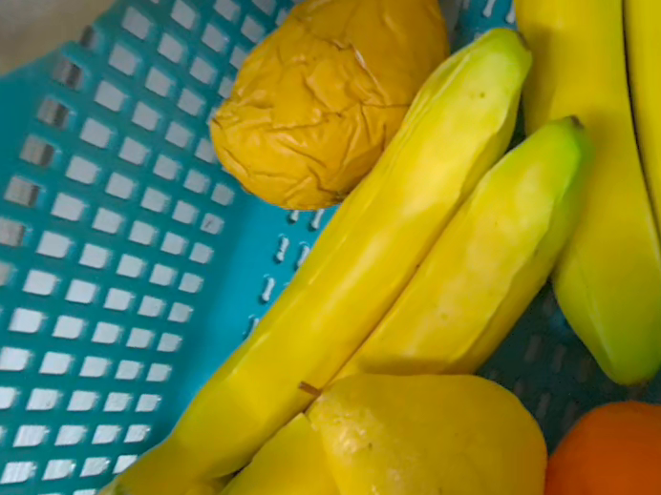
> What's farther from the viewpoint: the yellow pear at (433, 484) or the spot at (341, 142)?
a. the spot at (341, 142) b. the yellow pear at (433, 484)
a. the spot at (341, 142)
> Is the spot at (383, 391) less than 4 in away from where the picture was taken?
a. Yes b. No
b. No
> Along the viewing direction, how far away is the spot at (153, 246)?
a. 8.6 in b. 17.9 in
a. 8.6 in
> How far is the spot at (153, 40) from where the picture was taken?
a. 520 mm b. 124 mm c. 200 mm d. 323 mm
c. 200 mm
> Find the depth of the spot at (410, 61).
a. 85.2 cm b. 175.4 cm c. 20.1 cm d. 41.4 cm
c. 20.1 cm
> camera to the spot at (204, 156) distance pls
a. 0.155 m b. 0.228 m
b. 0.228 m
